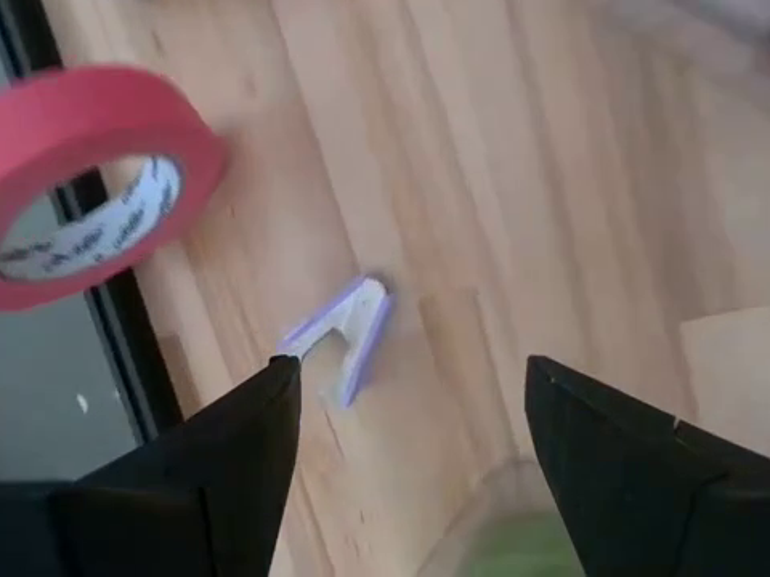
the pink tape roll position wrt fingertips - 115 millimetres to the left, 31 millimetres up and 75 millimetres forward
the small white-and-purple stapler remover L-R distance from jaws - 14 millimetres to the left
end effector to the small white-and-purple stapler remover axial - 115 millimetres
